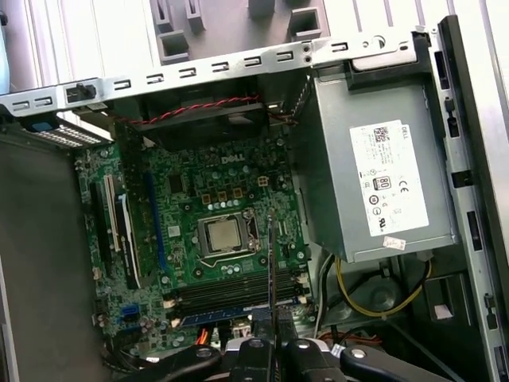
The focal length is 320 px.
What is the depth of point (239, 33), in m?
0.378
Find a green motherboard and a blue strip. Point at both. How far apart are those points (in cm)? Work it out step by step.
Green motherboard: at (199, 206), depth ≈ 36.1 cm
Blue strip: at (149, 178), depth ≈ 35.8 cm
Difference across the image ≈ 6.5 cm
Depth difference = 36.1 − 35.8 = 0.3 cm
Distance = √(difference across the image² + depth difference²) = √(6.5² + 0.3²) = 6.5 cm
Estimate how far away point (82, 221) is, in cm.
35.9
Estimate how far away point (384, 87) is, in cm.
22.4
